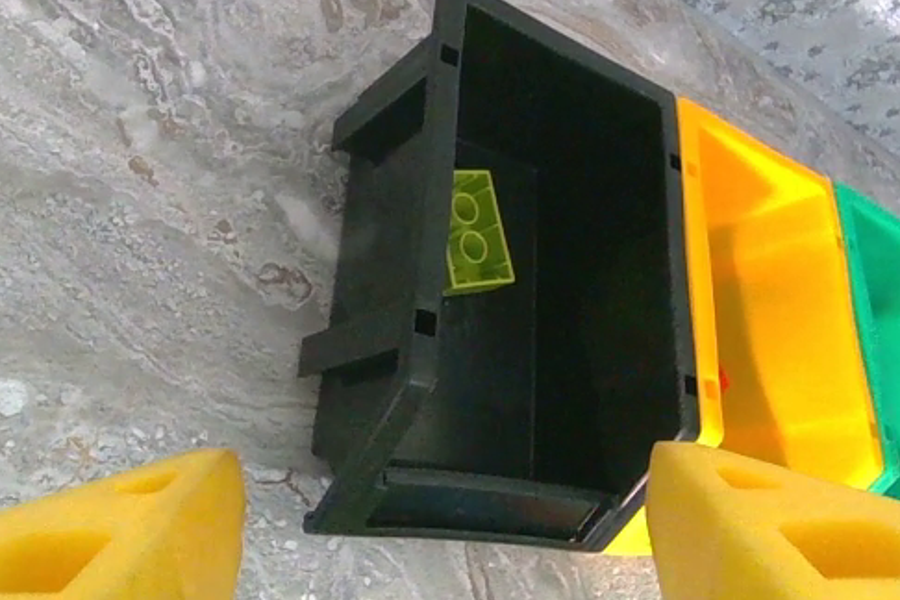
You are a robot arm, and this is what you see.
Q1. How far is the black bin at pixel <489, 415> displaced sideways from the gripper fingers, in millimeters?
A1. Roughly 21 millimeters to the right.

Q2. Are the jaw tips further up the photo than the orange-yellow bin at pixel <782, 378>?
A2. No.

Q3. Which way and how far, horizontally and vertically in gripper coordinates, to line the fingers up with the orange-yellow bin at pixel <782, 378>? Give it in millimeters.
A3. To center the orange-yellow bin at pixel <782, 378> on the tool axis, the gripper moves 165 millimeters to the right and 151 millimeters down.

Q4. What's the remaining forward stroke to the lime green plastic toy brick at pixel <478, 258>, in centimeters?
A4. 18.5 centimeters from the fingertips.

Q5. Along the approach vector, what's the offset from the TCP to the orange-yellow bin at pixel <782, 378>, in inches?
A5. About 8.4 inches.

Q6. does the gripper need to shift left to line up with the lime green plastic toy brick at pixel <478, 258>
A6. No

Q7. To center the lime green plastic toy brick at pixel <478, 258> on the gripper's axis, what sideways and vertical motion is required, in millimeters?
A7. It's 15 millimeters to the right and 70 millimeters down in the gripper's frame.

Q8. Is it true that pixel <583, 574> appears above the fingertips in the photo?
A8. No.

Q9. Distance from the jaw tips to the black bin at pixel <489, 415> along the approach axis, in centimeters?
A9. 16.2 centimeters in the pointing direction.

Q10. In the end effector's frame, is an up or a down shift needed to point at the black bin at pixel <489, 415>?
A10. For pointing at the black bin at pixel <489, 415>, the required vertical shift in gripper coordinates is down.

